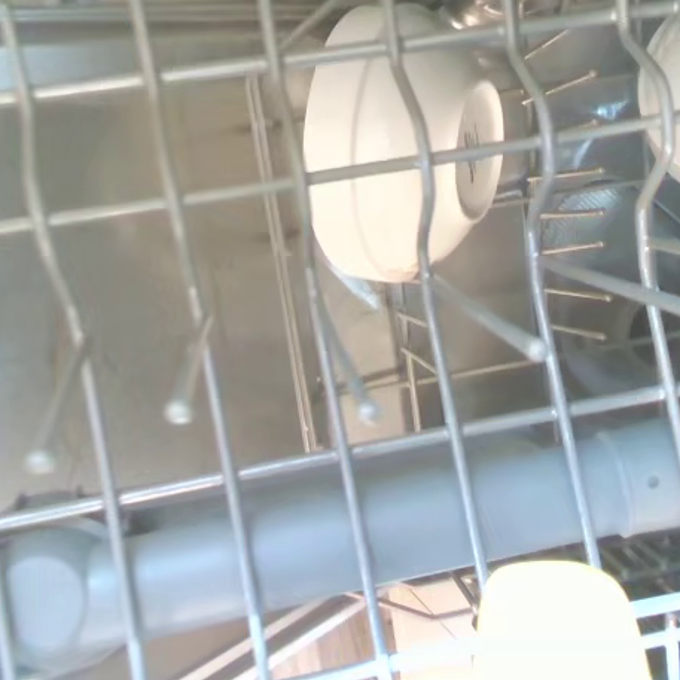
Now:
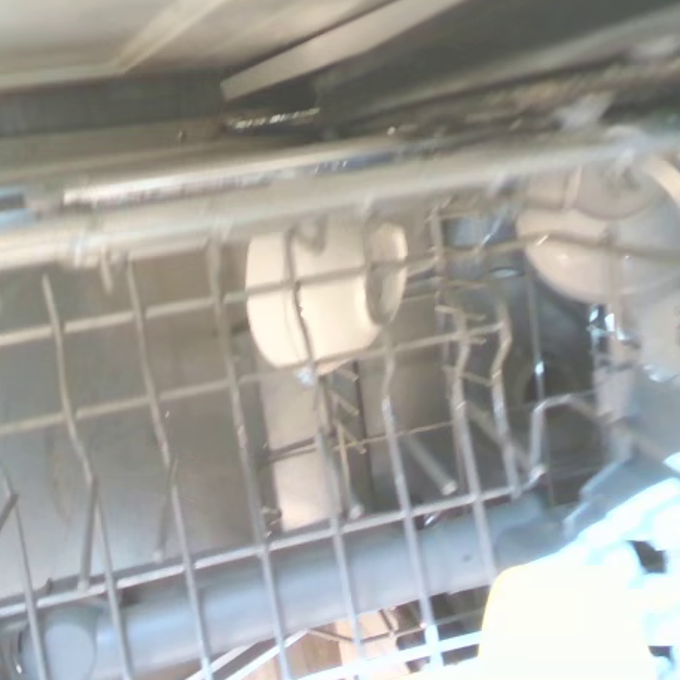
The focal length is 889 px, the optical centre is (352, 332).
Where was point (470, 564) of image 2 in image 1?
[661, 491]
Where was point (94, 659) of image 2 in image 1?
[84, 612]
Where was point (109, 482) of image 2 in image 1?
[128, 412]
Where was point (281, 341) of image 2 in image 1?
[348, 232]
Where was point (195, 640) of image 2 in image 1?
[240, 588]
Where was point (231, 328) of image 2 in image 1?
[284, 231]
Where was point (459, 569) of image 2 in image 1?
[642, 498]
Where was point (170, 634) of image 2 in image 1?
[200, 579]
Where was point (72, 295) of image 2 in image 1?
[85, 171]
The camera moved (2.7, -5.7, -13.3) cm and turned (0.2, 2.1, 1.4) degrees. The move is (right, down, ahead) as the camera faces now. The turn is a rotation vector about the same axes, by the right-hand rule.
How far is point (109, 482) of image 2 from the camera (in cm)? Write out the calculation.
Match in image 1: (128, 412)
Lens distortion: small
Without the rotation = (128, 412) rotated by (-0.2, -2.1, -1.4) degrees = (95, 422)
Disparity in y = 422 - 482 = -60 px
Pixels from centre = 422 - 332 = 90 px
Depth = (focal length * move down - pixels from centre * move ahead) / disparity = (889 * (-5.7) - 90 * (-13.3)) / (-60) = (-5067.3 - (-1197)) / (-60) = -3870.3 / (-60) = 64.5 cm
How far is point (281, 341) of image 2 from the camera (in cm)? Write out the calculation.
Match in image 1: (348, 232)
Lens distortion: small
Without the rotation = (348, 232) rotated by (-0.2, -2.1, -1.4) degrees = (313, 236)
Disparity in y = 236 - 341 = -105 px
Pixels from centre = 236 - 332 = -96 px
Depth = (focal length * move down - pixels from centre * move ahead) / disparity = (889 * (-5.7) - (-96) * (-13.3)) / (-105) = (-5067.3 - 1276.8) / (-105) = -6344.1 / (-105) = 60.4 cm
